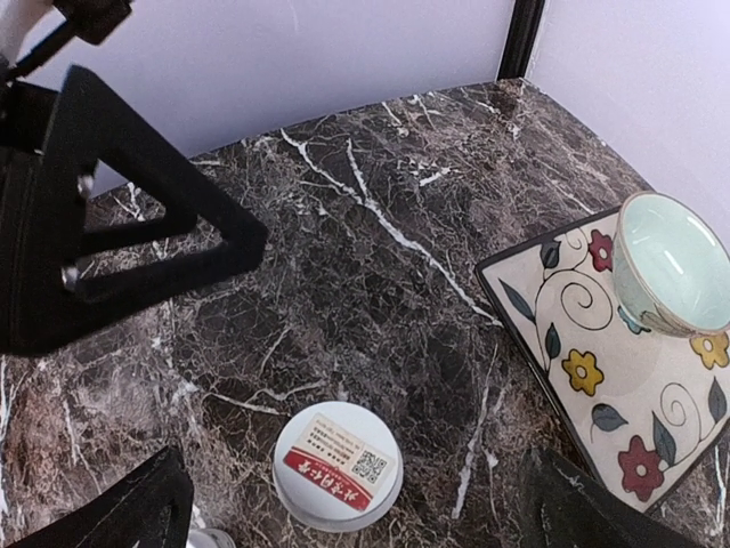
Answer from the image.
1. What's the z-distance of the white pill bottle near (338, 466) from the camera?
~11.1 cm
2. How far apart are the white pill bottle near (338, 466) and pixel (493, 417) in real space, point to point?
~14.6 cm
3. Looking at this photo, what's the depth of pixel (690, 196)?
~32.9 cm
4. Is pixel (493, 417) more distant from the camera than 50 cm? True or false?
False
